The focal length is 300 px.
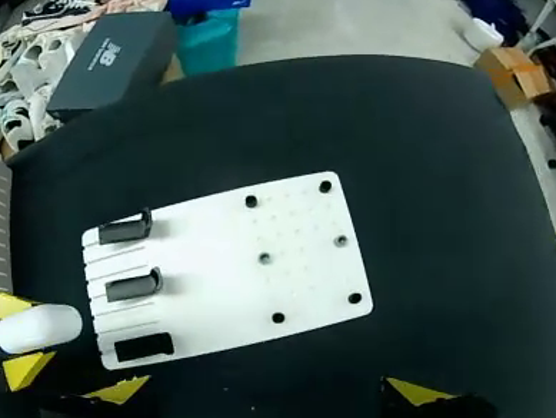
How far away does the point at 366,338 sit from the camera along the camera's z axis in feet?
0.941

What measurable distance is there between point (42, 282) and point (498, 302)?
0.590 meters

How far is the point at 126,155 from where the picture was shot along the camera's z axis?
338mm

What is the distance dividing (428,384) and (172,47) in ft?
2.870

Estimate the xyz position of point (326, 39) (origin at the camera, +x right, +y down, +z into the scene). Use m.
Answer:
(0.262, -0.942, 1.454)

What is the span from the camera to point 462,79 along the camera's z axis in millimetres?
422

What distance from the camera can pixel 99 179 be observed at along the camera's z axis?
0.327 metres

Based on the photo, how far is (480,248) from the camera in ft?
1.074

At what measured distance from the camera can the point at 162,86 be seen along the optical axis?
37.3cm

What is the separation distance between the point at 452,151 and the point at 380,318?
253 mm

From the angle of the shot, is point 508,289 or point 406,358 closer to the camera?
point 406,358

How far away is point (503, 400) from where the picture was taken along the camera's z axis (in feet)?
0.876

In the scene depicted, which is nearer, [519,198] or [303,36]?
[519,198]

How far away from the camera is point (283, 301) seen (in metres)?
0.287

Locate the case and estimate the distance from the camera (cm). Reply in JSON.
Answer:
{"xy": [39, 328], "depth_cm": 10.9}

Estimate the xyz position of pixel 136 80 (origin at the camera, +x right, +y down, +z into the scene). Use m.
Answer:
(-0.297, -0.293, 0.566)

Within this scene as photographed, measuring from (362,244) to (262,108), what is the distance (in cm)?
20.3

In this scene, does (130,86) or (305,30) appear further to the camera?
(305,30)

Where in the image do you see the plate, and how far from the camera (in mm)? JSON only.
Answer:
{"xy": [236, 262], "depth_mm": 296}
